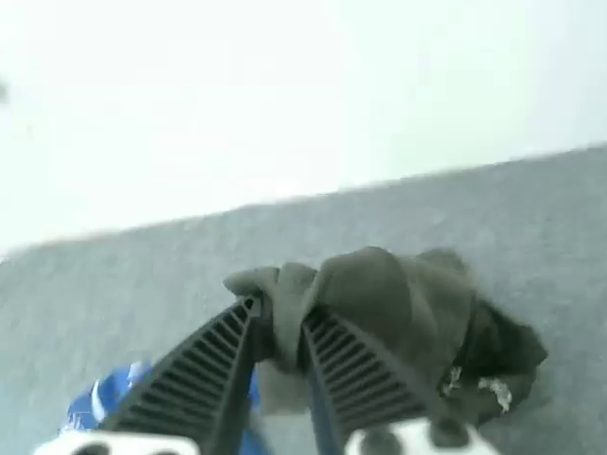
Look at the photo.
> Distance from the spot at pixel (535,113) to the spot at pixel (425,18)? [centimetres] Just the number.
18.1
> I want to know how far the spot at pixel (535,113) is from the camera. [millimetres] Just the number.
510
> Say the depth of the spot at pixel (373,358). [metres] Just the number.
0.098
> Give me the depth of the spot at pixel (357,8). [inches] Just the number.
17.0
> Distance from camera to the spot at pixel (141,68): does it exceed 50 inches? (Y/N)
N
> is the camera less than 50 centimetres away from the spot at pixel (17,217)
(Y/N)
N
